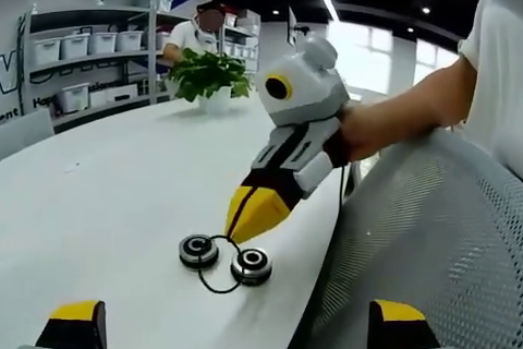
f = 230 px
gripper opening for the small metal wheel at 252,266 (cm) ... 4
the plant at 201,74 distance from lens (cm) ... 83
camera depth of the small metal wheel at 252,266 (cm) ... 23
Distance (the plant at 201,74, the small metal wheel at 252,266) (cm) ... 86
